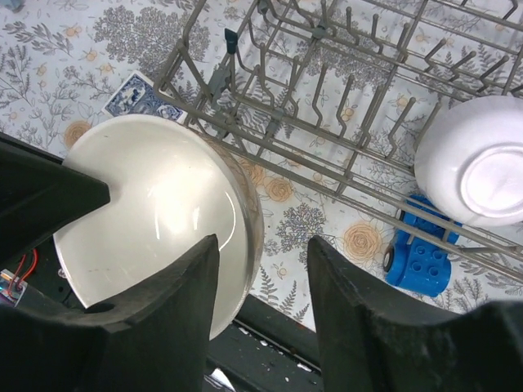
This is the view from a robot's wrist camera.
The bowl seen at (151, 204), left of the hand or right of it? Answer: left
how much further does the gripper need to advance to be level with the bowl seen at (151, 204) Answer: 5.4 centimetres
